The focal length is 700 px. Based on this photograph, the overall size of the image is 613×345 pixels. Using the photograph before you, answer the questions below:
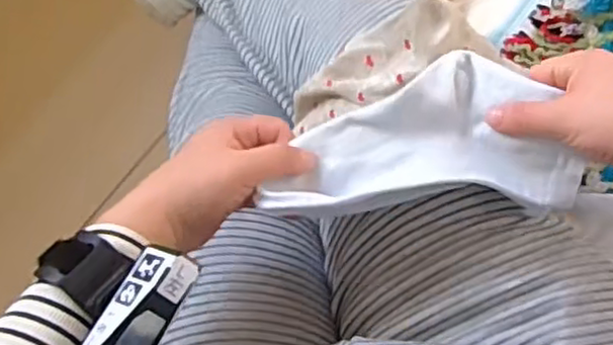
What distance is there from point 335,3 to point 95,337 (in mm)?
319

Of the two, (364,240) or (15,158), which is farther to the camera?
(15,158)

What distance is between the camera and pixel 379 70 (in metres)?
0.48

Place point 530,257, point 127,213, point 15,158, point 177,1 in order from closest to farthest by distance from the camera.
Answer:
1. point 127,213
2. point 530,257
3. point 177,1
4. point 15,158

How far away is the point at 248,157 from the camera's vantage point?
1.389 feet

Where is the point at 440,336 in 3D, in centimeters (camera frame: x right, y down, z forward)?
(8.7, 10.7, 44.6)

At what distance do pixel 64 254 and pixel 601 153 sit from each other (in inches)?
12.11

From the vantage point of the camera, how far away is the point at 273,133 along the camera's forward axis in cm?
45.9

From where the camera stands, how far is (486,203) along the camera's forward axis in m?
0.46

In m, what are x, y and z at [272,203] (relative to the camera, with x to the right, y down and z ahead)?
(-0.020, 0.019, 0.421)

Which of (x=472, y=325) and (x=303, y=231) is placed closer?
(x=472, y=325)

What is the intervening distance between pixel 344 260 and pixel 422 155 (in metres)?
0.10

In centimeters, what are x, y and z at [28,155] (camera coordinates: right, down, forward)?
(-42.8, -2.6, 112.2)

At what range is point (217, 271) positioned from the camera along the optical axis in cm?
50.3

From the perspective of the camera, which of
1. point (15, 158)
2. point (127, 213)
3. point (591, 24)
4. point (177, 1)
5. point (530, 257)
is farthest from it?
point (15, 158)

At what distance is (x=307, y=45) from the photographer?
1.875 ft

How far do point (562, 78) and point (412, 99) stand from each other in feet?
0.31

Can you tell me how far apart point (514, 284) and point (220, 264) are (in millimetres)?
207

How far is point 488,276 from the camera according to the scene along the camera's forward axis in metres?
0.46

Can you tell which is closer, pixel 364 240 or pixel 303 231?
pixel 364 240

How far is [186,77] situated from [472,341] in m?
0.40

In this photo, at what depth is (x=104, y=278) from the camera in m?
0.39

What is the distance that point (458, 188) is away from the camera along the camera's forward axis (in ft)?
1.51
